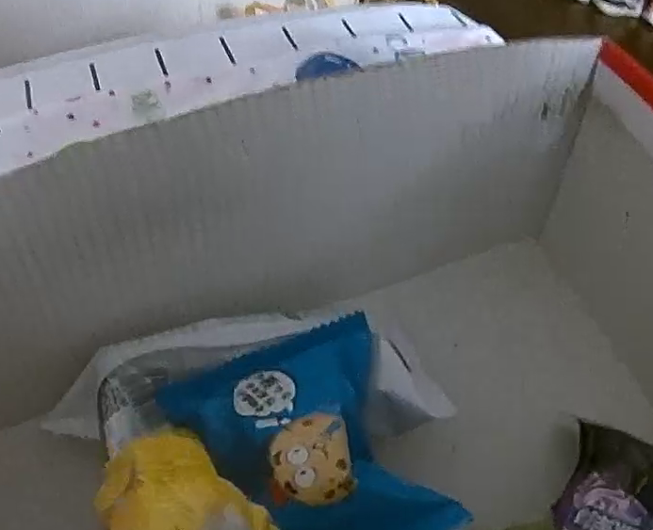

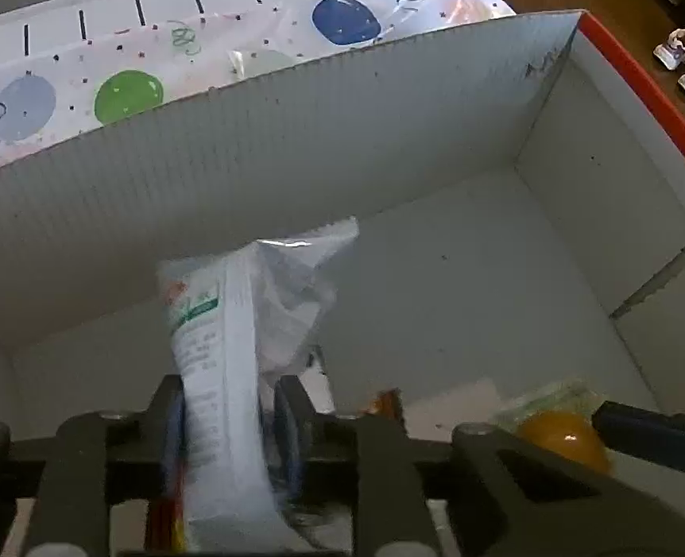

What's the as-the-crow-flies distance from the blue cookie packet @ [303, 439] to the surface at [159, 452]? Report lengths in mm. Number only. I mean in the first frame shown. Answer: 43
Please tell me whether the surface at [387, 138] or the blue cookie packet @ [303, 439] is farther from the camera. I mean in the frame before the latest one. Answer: surface at [387, 138]
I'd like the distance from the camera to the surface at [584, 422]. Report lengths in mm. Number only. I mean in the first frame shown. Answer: 224
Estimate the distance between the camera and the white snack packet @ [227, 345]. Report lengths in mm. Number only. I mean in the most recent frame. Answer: 131
